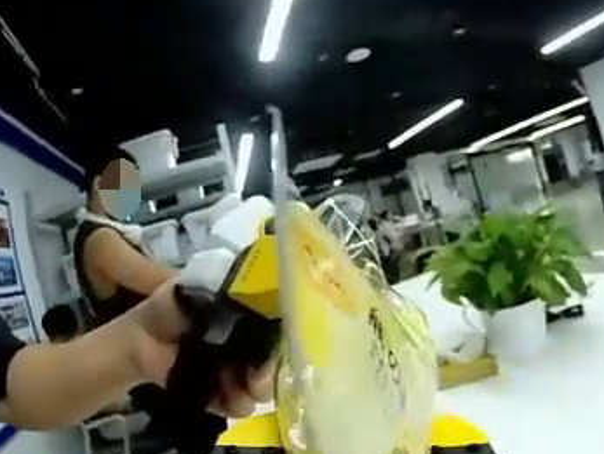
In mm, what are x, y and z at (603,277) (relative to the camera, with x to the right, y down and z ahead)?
(913, 143, 841)

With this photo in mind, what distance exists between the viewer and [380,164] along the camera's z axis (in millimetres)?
5380

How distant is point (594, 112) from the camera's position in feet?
12.083

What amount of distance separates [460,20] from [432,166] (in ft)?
8.620

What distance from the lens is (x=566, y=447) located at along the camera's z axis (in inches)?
13.19

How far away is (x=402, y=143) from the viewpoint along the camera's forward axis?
17.593 feet

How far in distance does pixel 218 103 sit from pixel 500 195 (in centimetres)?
380.0

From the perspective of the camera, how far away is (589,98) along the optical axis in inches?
146.08

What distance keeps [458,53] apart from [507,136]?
203.9cm

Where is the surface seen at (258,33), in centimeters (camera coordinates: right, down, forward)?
(-38.1, -151.8, 261.1)

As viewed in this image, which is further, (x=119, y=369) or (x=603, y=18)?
(x=603, y=18)

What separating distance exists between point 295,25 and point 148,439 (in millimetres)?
2945

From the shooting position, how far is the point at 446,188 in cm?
498.7

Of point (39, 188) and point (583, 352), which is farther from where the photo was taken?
point (39, 188)

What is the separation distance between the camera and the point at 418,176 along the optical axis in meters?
5.176

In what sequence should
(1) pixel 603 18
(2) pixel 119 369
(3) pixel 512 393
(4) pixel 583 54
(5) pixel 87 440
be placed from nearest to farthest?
(2) pixel 119 369 < (3) pixel 512 393 < (5) pixel 87 440 < (1) pixel 603 18 < (4) pixel 583 54

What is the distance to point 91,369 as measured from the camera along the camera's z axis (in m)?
0.239
